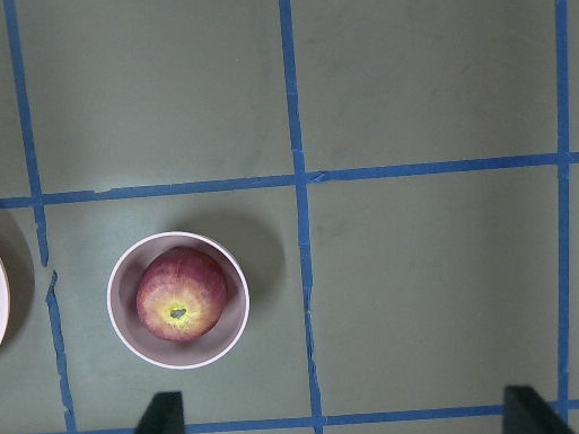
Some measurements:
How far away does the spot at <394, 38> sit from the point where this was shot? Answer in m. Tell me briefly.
In camera coordinates, the spot at <394, 38> has a depth of 0.449 m.
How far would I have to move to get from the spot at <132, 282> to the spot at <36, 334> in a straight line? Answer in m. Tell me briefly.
The straight-line distance between the spot at <132, 282> and the spot at <36, 334> is 0.123 m.
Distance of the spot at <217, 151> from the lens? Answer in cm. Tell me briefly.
The spot at <217, 151> lies at roughly 47.2 cm from the camera.
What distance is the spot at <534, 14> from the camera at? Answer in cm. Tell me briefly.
In camera coordinates, the spot at <534, 14> has a depth of 44.1 cm.
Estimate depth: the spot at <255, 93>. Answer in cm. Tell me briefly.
The z-distance from the camera to the spot at <255, 93> is 46.1 cm.
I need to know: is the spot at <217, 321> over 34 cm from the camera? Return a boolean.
true
